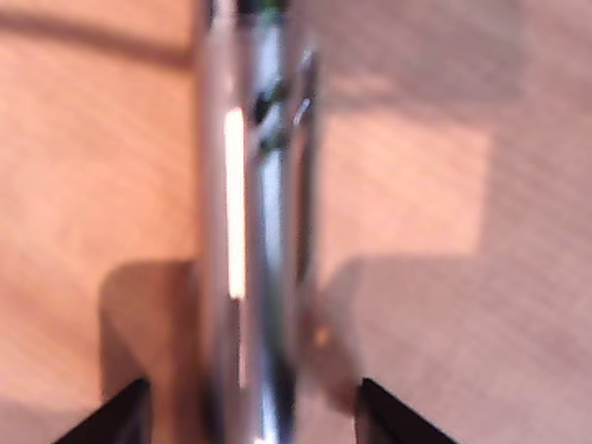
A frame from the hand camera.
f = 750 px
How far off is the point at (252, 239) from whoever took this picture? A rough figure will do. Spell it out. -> eleven centimetres
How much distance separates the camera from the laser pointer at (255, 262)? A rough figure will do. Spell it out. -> eleven centimetres
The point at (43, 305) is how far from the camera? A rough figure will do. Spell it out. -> thirteen centimetres
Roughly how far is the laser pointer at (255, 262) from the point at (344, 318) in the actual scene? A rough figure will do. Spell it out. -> three centimetres
